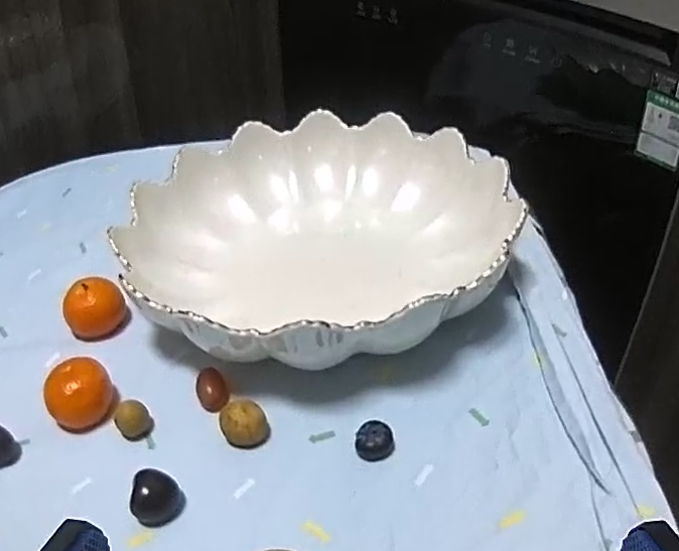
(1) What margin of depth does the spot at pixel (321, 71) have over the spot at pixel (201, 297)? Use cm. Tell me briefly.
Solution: Roughly 38.4 centimeters.
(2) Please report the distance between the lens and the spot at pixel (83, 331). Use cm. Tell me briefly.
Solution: About 41.3 centimeters.
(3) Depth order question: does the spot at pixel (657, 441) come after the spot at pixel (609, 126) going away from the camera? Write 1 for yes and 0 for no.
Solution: 1
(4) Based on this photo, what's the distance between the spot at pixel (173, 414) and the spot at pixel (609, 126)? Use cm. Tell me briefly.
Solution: About 45.0 centimeters apart.
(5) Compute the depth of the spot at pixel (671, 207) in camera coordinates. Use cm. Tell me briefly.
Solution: Estimated at 50.9 centimeters.
